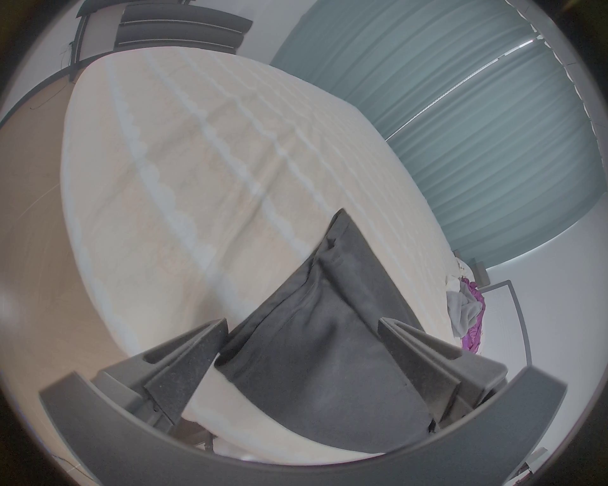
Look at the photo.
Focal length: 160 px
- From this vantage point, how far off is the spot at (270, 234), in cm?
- 14.3 centimetres
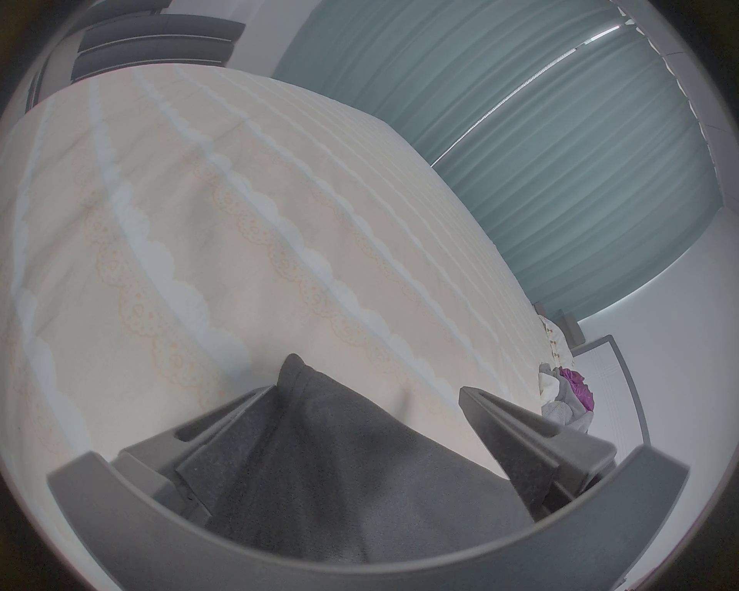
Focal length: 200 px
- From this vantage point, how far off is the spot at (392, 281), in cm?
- 18.0 centimetres
